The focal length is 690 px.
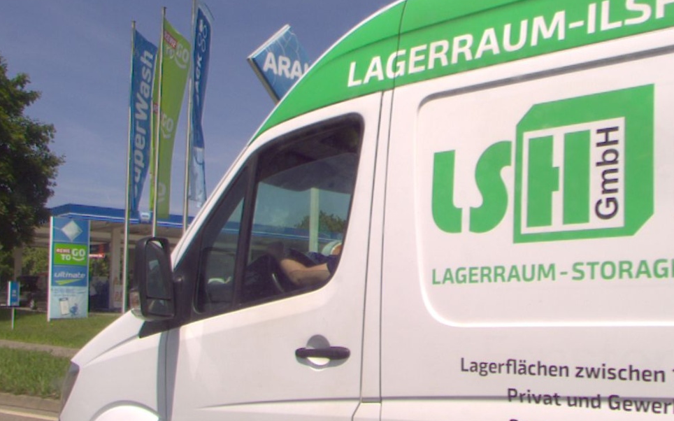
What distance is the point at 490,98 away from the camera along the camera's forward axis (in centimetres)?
233

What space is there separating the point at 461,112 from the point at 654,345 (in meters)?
0.98

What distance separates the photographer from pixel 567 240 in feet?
6.75

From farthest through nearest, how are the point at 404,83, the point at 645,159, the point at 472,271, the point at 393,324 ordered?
1. the point at 404,83
2. the point at 393,324
3. the point at 472,271
4. the point at 645,159

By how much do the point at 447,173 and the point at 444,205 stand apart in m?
0.11

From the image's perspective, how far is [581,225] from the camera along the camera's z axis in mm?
2039

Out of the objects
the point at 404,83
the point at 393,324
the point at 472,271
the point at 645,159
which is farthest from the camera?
the point at 404,83

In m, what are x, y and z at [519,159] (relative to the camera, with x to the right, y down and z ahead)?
(0.60, -0.16, 2.20)

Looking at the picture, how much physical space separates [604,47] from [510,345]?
36.7 inches

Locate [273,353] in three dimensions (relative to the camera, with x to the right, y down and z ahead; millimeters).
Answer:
(-238, 533, 2660)

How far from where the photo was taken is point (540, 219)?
2.10m

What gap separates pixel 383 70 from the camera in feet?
8.60

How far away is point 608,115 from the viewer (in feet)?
6.75

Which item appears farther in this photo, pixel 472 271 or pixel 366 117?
pixel 366 117

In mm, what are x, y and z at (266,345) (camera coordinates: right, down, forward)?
(-273, 510, 2697)

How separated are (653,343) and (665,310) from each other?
0.10 m

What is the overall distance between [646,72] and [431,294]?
95 cm

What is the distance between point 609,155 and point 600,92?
20 cm

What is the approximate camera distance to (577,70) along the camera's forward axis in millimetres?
2138

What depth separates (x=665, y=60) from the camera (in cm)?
199

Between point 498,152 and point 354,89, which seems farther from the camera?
point 354,89

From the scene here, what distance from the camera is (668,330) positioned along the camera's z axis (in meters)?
1.80

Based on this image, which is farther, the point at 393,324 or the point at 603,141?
the point at 393,324
